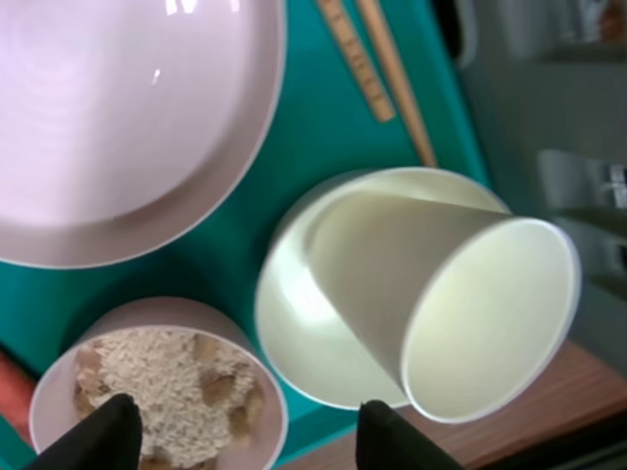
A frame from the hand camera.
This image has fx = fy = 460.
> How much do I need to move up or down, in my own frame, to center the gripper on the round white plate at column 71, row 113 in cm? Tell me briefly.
A correction of 4.0 cm up.
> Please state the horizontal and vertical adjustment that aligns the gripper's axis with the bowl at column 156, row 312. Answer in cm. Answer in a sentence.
The in-plane displacement from the gripper axis to the bowl at column 156, row 312 amounts to 4.3 cm to the left and 4.5 cm down.
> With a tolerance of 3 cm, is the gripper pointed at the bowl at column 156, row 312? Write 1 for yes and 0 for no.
0
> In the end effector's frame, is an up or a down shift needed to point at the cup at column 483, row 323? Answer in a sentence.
In the gripper's own frame, pointing straight at the cup at column 483, row 323 requires the gripper to move down.
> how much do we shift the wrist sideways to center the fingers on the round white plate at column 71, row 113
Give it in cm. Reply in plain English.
For the round white plate at column 71, row 113: 7.7 cm to the left.
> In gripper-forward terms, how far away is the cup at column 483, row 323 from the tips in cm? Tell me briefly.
Roughly 7.4 cm.
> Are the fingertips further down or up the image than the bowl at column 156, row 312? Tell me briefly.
The fingertips are further down in the image.
